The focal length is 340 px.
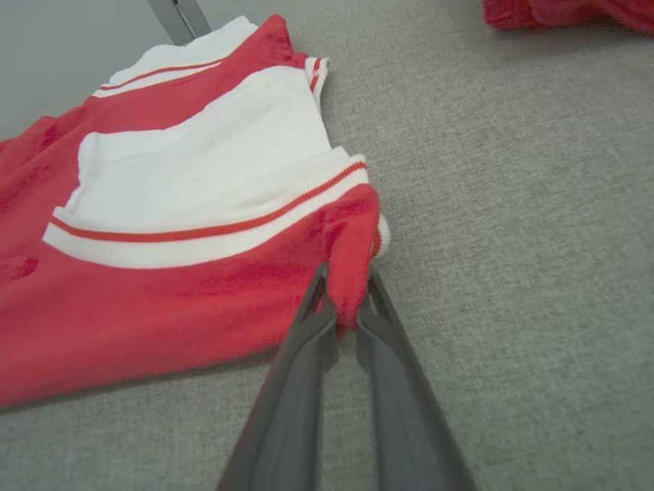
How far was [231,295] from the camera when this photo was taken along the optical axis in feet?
0.39

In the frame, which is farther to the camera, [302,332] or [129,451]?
[129,451]

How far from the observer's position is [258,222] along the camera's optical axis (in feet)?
0.41

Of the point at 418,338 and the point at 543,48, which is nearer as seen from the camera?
the point at 418,338

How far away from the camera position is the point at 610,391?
0.256 feet

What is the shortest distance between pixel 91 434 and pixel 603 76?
0.24 m

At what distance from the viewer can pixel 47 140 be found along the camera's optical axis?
23.2 centimetres

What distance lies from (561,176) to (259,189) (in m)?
0.11

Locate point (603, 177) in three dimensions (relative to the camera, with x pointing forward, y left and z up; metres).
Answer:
(0.110, -0.094, 0.023)

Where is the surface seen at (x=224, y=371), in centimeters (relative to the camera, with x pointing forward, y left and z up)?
(11.3, 3.4, -4.2)

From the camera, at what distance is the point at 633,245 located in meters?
0.10

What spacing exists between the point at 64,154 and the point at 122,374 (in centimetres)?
16.6

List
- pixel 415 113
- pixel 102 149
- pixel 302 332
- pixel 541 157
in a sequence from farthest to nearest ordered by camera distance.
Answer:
pixel 102 149
pixel 415 113
pixel 541 157
pixel 302 332

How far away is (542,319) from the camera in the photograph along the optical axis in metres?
0.09

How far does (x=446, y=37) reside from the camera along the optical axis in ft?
0.60

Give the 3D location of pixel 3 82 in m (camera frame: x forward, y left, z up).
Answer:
(0.604, 0.602, 0.303)

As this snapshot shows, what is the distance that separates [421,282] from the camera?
10.8cm

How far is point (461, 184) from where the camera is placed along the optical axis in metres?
0.12

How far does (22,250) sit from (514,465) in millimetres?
227

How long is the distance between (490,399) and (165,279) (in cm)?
11.5

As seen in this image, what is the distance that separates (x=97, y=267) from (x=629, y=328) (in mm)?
184

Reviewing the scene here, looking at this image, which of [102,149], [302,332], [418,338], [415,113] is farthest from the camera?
[102,149]

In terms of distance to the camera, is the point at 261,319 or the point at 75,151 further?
the point at 75,151
